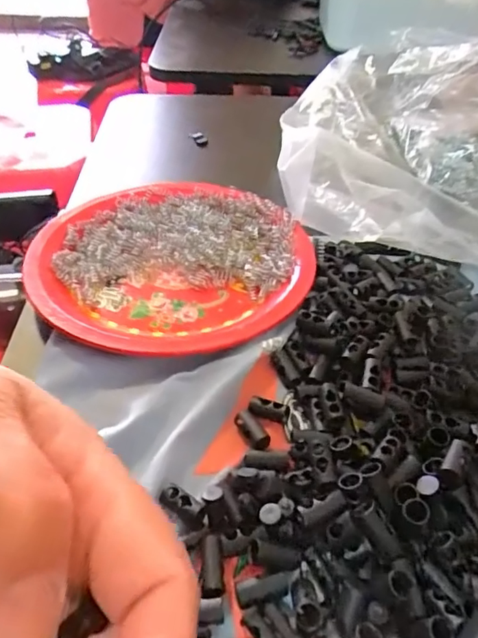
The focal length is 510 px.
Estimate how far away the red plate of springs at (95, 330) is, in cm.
31.0
